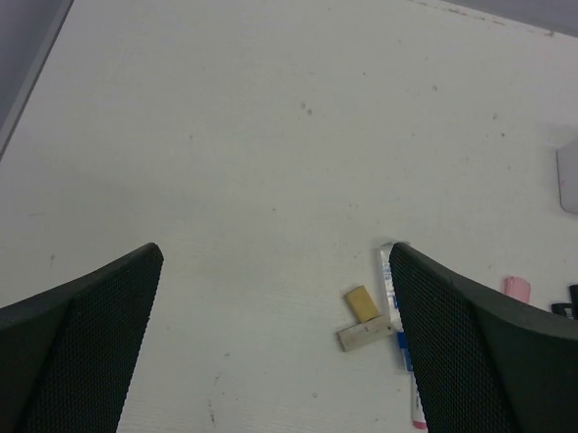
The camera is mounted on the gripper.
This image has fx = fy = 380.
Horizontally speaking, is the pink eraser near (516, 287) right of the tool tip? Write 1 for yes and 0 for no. 1
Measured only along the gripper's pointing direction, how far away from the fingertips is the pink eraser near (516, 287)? 0.133 m.
